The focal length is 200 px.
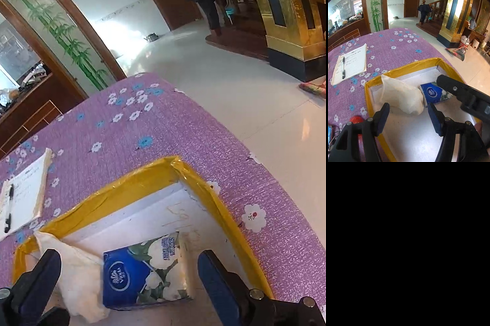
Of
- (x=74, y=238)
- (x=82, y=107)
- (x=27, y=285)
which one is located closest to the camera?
(x=27, y=285)

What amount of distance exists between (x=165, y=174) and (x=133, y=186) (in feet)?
0.11

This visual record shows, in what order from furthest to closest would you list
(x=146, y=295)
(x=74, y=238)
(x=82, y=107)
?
1. (x=82, y=107)
2. (x=74, y=238)
3. (x=146, y=295)

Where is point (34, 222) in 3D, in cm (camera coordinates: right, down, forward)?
(-20.6, 9.0, 27.1)

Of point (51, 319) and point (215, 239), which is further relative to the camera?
point (215, 239)

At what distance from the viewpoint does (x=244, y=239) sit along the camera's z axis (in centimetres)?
11.4

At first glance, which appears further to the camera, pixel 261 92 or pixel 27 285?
pixel 261 92

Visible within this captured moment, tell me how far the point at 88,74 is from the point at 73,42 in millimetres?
231

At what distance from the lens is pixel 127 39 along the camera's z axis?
143.48 inches

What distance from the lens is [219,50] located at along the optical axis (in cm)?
225.7

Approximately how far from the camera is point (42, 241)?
0.605ft

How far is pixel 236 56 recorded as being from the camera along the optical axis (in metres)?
2.00

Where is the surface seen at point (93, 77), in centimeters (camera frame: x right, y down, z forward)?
(-39.0, -52.3, 109.6)

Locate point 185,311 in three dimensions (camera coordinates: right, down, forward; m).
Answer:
(0.022, 0.112, 0.126)

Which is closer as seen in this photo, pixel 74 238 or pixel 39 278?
pixel 39 278

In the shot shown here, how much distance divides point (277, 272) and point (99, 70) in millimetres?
1239

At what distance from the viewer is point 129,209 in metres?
0.20

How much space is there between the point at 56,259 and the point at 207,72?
2.20m

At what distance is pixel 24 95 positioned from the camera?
2.776 ft

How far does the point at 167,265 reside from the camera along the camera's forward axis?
0.13m

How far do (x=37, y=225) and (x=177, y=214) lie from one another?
0.22 m

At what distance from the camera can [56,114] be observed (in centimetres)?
97.2

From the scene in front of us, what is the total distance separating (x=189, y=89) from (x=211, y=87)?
21.8 cm
